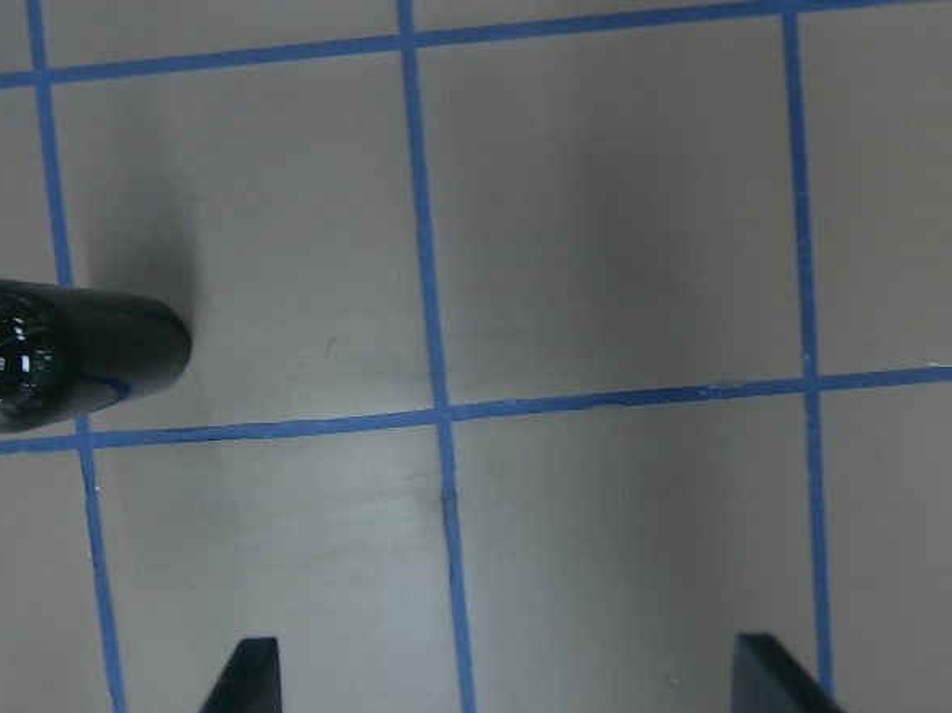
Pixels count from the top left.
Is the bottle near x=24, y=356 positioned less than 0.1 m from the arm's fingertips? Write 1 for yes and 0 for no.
0
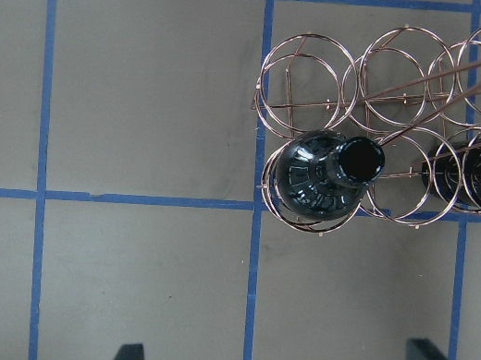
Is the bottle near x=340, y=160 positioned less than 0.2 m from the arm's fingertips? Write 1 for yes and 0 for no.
1
